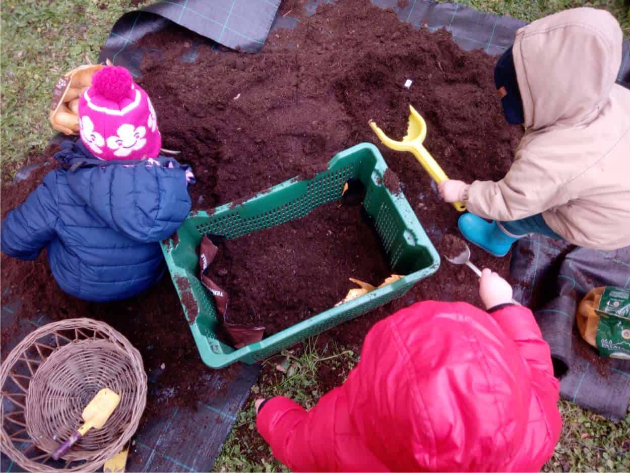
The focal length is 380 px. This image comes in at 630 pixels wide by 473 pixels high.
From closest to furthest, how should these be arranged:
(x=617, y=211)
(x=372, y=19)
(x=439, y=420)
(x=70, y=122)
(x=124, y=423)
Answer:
1. (x=439, y=420)
2. (x=617, y=211)
3. (x=124, y=423)
4. (x=70, y=122)
5. (x=372, y=19)

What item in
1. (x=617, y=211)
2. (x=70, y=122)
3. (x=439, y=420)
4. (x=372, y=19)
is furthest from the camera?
(x=372, y=19)

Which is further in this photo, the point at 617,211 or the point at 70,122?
the point at 70,122

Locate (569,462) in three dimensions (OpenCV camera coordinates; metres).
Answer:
(1.03, 0.92, 1.54)

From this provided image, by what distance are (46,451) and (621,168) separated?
6.87 ft

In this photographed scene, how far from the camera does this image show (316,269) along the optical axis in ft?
5.30

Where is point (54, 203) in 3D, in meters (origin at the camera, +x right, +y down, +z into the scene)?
(-0.85, -0.11, 1.24)

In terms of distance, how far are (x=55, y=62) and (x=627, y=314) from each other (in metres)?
2.91

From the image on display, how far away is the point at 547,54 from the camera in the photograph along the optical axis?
103cm

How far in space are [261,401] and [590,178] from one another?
4.42 feet

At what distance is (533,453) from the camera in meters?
0.85

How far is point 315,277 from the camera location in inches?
63.2

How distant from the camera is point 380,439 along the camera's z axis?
74cm

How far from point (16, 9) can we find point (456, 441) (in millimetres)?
2892

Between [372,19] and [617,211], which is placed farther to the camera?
[372,19]

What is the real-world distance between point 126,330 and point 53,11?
1840mm

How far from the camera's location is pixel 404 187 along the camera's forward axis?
1.73 meters

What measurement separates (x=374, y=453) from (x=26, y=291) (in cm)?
158

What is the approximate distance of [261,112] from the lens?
1733 mm

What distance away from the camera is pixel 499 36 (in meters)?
1.96

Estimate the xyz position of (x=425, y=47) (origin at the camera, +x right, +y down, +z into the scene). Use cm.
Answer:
(53, -90, 181)

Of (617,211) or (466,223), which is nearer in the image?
(617,211)

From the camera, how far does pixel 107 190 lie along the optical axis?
115 cm
